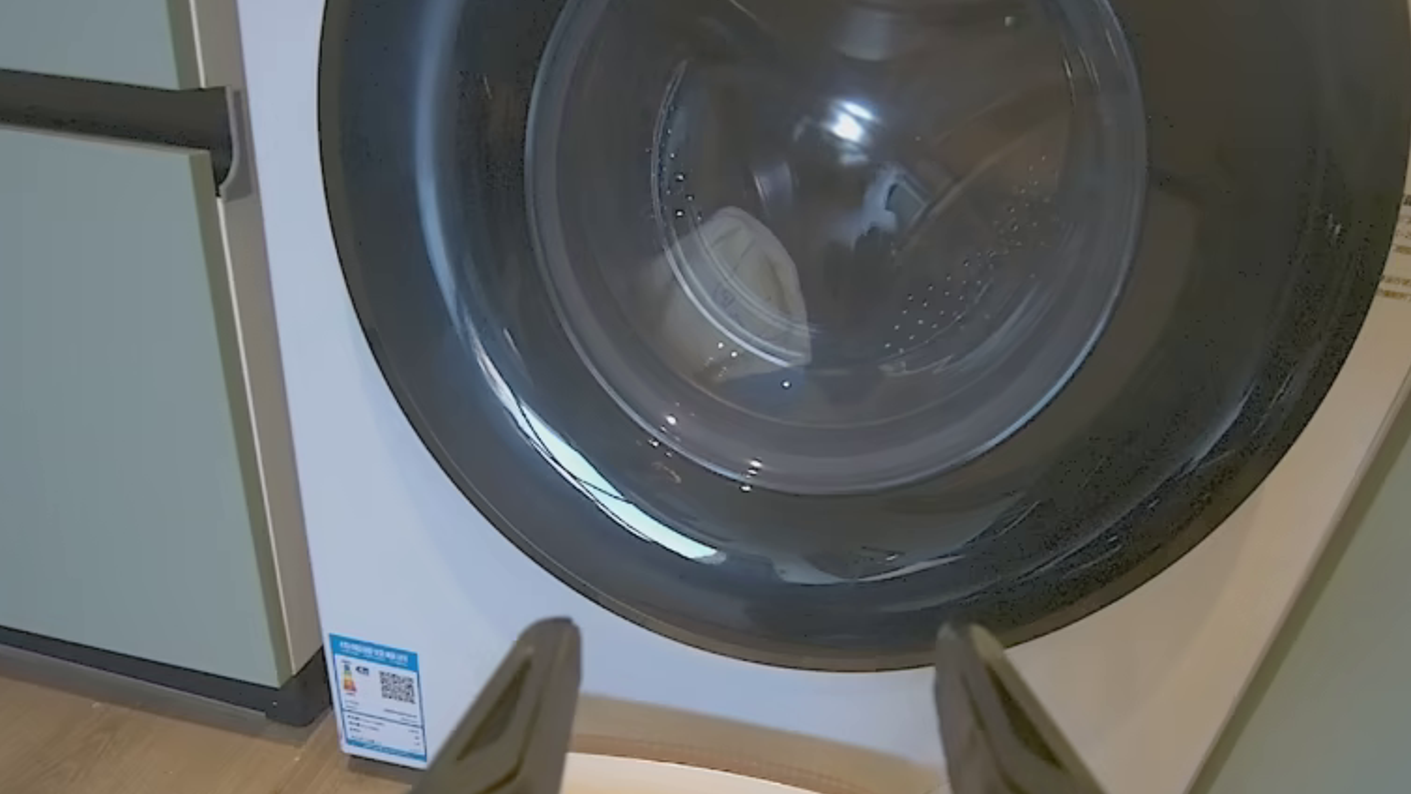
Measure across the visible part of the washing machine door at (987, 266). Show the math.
Real size ≈ 48.5 cm
Endpoints: (341, 266), (1383, 266)
Size in pixels = 1383 - 341 = 1042 px
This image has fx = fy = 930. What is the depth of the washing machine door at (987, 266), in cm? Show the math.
Depth = focal length · real size / size in pixels = 930 · 48.5 / 1042 = 43.3 cm
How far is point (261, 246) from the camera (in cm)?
52.6
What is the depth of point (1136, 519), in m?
0.461
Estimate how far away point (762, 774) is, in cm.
59.8
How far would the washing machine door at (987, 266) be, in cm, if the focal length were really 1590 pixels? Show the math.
Depth = focal length · real size / size in pixels = 1590 · 48.5 / 1042 = 74.0 cm
